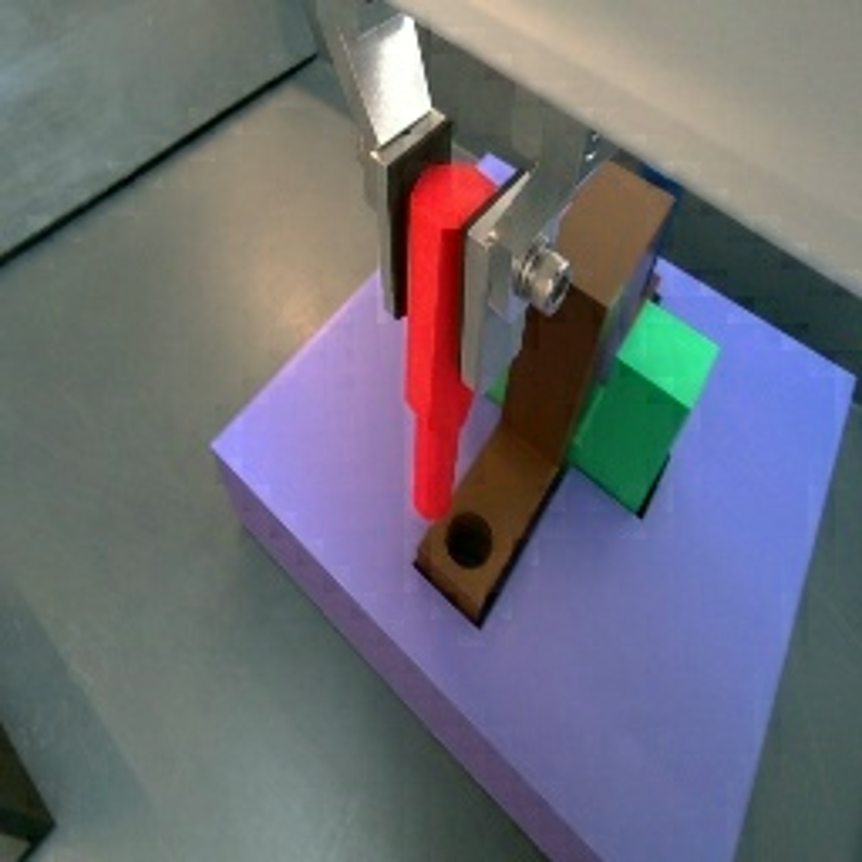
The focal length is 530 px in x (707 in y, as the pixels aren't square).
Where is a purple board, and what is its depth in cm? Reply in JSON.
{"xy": [614, 698], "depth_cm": 19.2}
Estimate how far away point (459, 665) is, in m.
0.196
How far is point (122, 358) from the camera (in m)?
0.325
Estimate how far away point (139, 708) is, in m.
0.234
